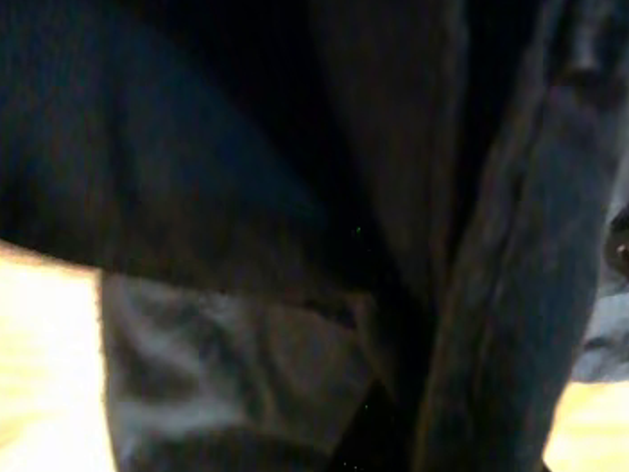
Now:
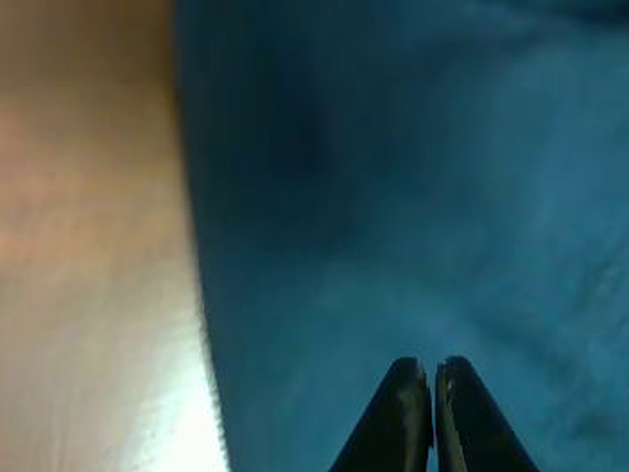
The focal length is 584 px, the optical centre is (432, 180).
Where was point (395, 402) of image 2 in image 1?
on the gripper
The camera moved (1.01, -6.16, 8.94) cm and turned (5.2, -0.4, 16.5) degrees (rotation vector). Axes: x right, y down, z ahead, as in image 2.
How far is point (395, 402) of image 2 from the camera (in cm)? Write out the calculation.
Match in image 1: it moves with the camera, so can't triangulate
Estimated depth ≈ 7.5 cm
